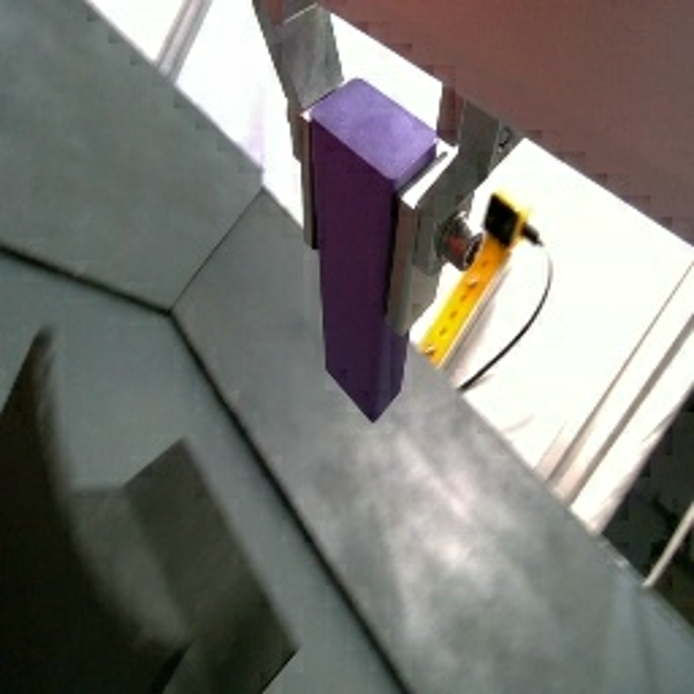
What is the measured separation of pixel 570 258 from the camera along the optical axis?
1.696ft

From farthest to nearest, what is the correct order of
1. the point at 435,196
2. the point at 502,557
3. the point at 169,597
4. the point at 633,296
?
1. the point at 633,296
2. the point at 502,557
3. the point at 169,597
4. the point at 435,196

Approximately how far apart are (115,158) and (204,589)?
34.6 cm

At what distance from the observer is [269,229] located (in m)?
0.569

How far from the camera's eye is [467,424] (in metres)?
0.429

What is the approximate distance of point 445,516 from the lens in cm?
37.3

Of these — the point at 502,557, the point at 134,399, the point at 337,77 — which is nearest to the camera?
the point at 337,77

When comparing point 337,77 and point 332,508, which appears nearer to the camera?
point 337,77

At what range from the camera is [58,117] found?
37.4 cm

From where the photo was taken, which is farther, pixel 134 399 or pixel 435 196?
pixel 134 399

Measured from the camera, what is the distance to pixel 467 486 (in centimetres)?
39.1

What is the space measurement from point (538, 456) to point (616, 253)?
20.3 cm

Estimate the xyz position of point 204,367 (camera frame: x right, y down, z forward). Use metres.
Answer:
(-0.140, 0.014, 0.442)

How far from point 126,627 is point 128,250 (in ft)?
1.206

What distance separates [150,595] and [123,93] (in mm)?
385

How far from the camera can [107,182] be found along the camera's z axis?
0.411 m

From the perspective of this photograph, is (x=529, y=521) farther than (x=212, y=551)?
Yes

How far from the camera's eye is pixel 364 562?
0.345m

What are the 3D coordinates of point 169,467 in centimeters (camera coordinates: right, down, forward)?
(-10.2, 5.3, 25.5)

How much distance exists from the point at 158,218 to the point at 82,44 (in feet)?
0.441

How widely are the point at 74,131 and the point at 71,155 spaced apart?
0.059 ft

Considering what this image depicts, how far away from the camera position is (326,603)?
0.320 metres

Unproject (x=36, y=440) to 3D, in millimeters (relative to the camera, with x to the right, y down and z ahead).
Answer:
(-117, 26, 162)
